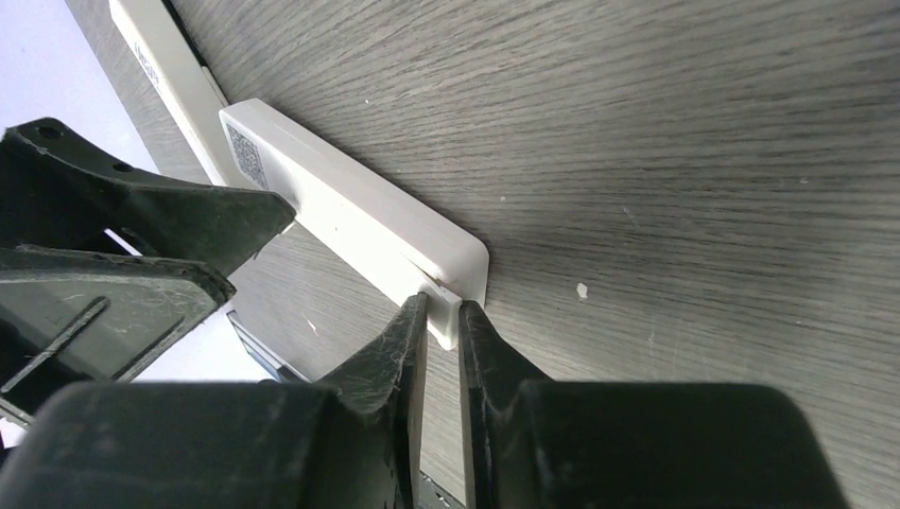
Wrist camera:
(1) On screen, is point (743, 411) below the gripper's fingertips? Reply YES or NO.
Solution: YES
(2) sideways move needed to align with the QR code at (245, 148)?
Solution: 9.0 cm left
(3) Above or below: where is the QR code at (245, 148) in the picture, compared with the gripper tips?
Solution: above
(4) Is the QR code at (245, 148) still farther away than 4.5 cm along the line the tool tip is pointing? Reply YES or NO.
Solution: YES
